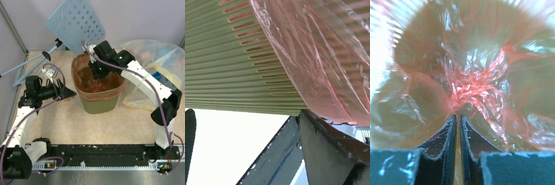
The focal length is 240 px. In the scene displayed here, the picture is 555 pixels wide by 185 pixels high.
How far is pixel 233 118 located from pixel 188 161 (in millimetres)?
301

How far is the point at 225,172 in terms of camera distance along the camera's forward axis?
398 millimetres

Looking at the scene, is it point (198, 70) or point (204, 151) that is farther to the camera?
point (204, 151)

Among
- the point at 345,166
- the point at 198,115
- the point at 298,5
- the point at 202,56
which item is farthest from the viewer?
the point at 198,115

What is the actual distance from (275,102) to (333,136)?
0.260ft

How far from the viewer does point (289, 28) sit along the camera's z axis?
0.369 ft

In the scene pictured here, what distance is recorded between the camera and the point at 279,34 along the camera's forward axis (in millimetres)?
116

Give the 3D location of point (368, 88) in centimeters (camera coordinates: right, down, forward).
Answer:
(4.2, -0.2, 12.0)

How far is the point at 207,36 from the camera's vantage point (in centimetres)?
15.4

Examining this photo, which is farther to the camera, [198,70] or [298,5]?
[198,70]

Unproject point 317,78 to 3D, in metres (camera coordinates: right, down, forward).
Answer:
(0.020, -0.007, 0.128)

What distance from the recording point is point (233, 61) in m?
0.163

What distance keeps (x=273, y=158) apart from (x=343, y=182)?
44.3 cm

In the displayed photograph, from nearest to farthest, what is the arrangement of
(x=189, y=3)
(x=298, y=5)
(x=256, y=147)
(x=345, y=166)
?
(x=345, y=166) → (x=298, y=5) → (x=189, y=3) → (x=256, y=147)

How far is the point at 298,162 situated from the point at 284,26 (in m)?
0.521

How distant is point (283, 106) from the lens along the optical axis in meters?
0.179

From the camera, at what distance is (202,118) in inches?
14.30

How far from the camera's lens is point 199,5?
0.456ft

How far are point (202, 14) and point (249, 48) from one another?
3.6 centimetres

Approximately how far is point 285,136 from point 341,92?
0.444m

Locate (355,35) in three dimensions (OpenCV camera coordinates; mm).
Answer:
(32, -24, 106)

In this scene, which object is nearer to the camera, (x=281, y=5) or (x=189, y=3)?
(x=281, y=5)

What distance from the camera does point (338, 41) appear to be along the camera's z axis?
0.109 meters
